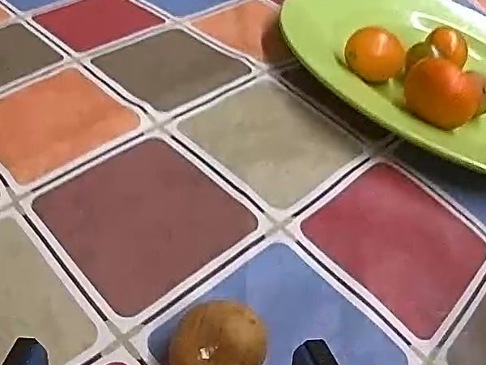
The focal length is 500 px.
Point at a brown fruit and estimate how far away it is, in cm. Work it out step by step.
Location: (217, 345)
Edge pixels: (168, 348), (267, 348)
Size in pixels = 267 - 168 = 99 px
True size ≈ 2.8 cm
Distance from the camera = focal length × true size / size in pixels = 500 × 2.8 / 99 = 14.1 cm
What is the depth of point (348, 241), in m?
0.19
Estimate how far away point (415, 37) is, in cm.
30.3
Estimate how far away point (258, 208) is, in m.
0.20
